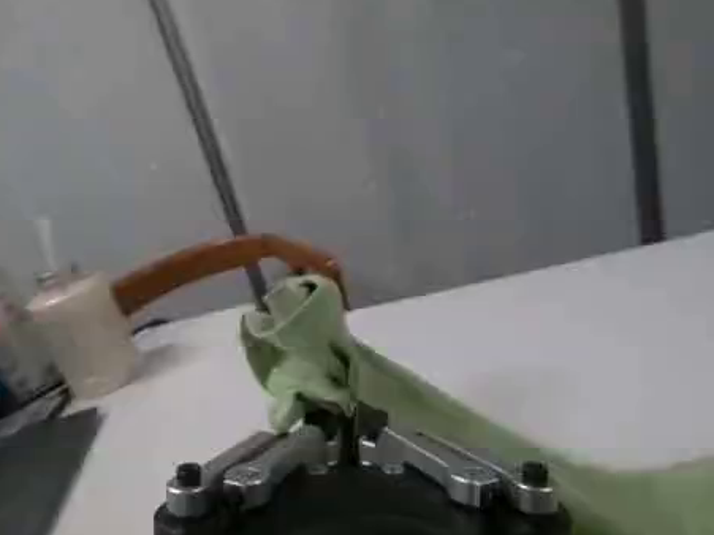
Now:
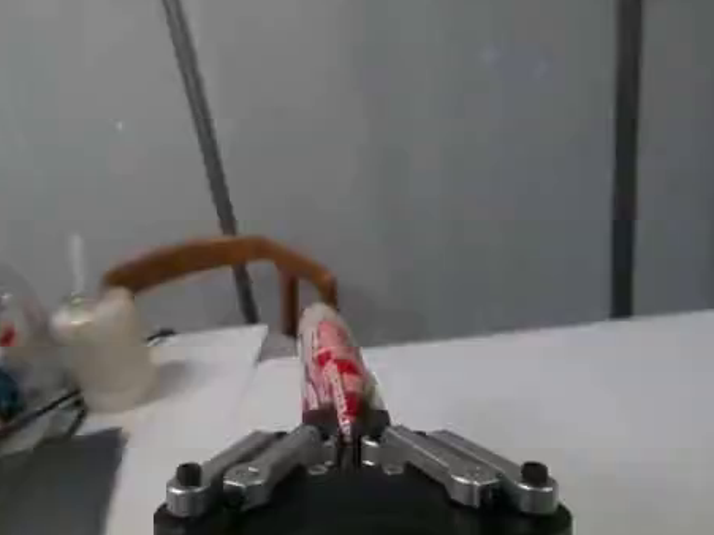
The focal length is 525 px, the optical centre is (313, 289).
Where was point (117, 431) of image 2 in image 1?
[95, 409]
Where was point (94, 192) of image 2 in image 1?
[107, 211]
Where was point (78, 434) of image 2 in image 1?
[59, 417]
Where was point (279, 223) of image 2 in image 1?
[289, 224]
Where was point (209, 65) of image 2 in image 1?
[206, 74]
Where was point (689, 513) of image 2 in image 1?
[687, 426]
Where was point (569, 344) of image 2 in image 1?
[563, 282]
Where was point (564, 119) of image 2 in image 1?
[571, 86]
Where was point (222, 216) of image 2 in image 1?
[230, 215]
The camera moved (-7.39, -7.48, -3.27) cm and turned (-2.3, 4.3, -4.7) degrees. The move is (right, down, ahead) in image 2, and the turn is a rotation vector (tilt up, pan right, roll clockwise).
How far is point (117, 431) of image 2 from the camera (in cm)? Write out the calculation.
Same point in image 1: (95, 409)
Lens distortion: small
Corrected for the turn = (95, 409) rotated by (2.3, -4.3, 4.7) degrees = (41, 371)
Parallax in x = 41 - 117 = -76 px
Pixels from centre = 41 - 313 = -272 px
Depth = (focal length · move right - pixels from centre · move ahead) / parallax = (525 · (-7.39) - (-272) · (-3.27)) / (-76) = (-3879.75 - 889.44) / (-76) = -4769.19 / (-76) = 62.8 cm
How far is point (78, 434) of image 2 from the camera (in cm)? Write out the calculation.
Same point in image 1: (59, 417)
Lens distortion: small
Corrected for the turn = (59, 417) rotated by (2.3, -4.3, 4.7) degrees = (2, 376)
Parallax in x = 2 - 78 = -76 px
Pixels from centre = 2 - 313 = -311 px
Depth = (focal length · move right - pixels from centre · move ahead) / parallax = (525 · (-7.39) - (-311) · (-3.27)) / (-76) = (-3879.75 - 1016.97) / (-76) = -4896.72 / (-76) = 64.4 cm
